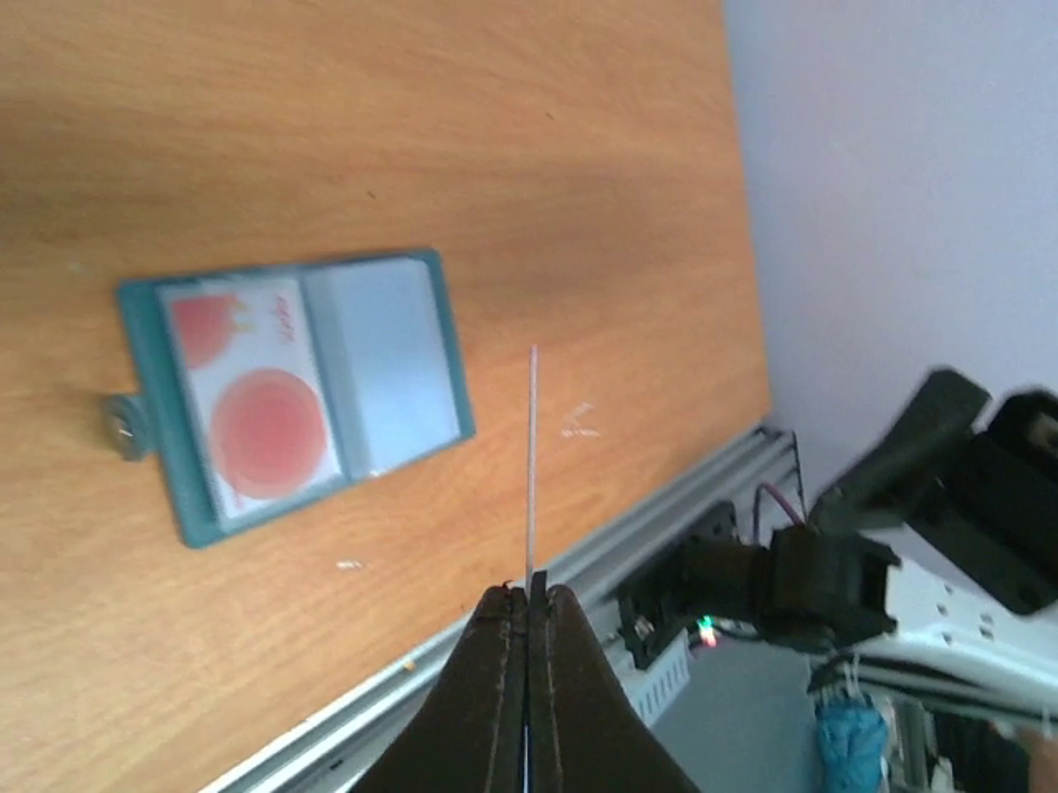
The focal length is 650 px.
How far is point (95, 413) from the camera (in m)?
0.23
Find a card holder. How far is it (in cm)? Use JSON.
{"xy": [300, 380], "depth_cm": 27.6}
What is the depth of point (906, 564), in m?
0.44
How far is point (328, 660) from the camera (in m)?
0.29
